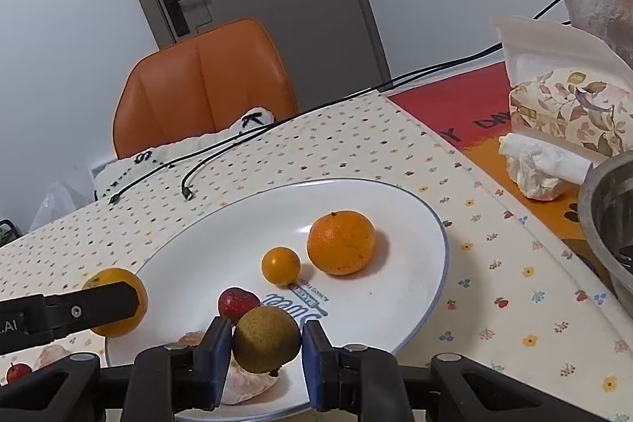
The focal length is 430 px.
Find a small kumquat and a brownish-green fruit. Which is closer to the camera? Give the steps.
Small kumquat: pixel (280, 265), depth ~ 27.6 cm
Brownish-green fruit: pixel (266, 338), depth ~ 12.5 cm
Depths: 12.5 < 27.6
Closer to the camera: brownish-green fruit
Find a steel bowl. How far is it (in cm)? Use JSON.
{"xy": [604, 201], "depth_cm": 18.3}
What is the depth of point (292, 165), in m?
0.462
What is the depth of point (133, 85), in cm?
100.3
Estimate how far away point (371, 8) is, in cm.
163.7
